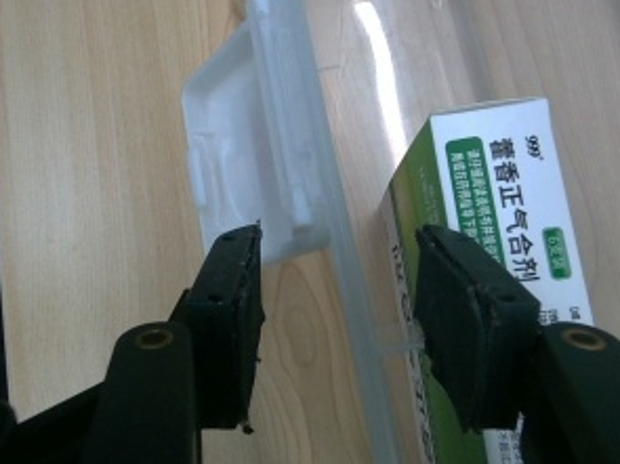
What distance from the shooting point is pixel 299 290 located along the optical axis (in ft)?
0.64

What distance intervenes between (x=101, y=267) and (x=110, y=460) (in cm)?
16.8

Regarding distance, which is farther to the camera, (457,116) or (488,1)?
(488,1)

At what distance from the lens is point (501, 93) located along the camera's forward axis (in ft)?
0.68

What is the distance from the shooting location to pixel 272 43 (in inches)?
4.38

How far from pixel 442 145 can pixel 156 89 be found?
154 millimetres

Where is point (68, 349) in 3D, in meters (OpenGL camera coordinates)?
(-0.105, -0.051, -0.195)

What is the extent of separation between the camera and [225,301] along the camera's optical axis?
2.93 inches

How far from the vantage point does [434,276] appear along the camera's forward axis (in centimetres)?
9.0

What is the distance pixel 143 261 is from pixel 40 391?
7.0 cm

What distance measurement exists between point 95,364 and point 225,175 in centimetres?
11.3

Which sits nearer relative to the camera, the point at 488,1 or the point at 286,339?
the point at 286,339

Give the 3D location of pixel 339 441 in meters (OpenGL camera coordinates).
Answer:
(0.012, -0.086, -0.185)

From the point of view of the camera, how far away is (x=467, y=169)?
0.355 ft

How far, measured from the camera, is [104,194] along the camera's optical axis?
0.21m

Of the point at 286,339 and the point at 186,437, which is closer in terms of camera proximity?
the point at 186,437

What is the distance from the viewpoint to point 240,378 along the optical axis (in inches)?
3.02

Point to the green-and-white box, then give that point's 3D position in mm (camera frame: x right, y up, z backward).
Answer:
(488, 234), at (41, 0, -106)
